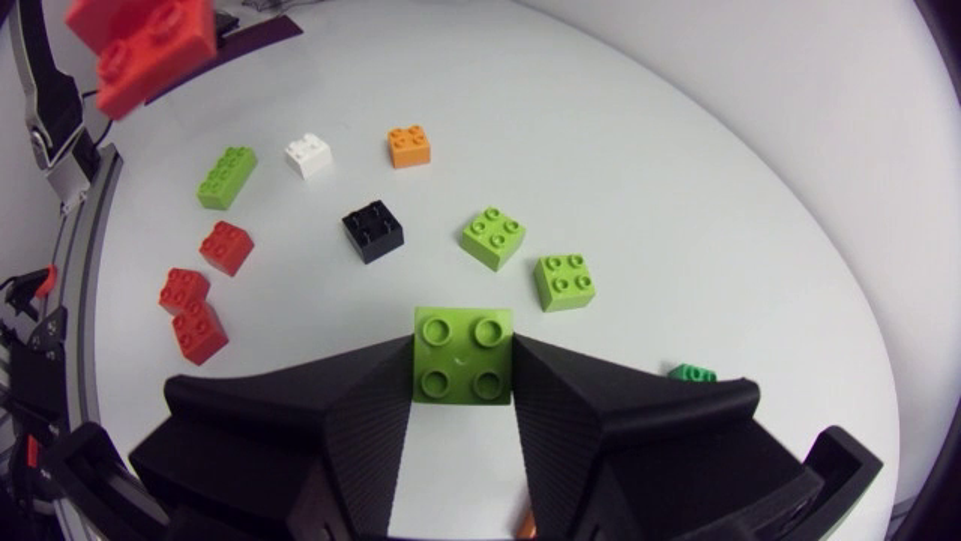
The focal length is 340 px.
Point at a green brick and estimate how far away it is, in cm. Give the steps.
Pixel: (461, 356)
Edge pixels: (460, 405), (464, 308)
Size in the image = sqrt((464 - 460)**2 + (405 - 308)**2) = 97 px
True size ~ 3.3 cm
Distance from the camera = focal length * true size / size in the image = 340 * 3.3 / 97 = 11.6 cm
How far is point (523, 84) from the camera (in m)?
0.394
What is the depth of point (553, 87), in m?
0.398
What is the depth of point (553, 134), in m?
0.331
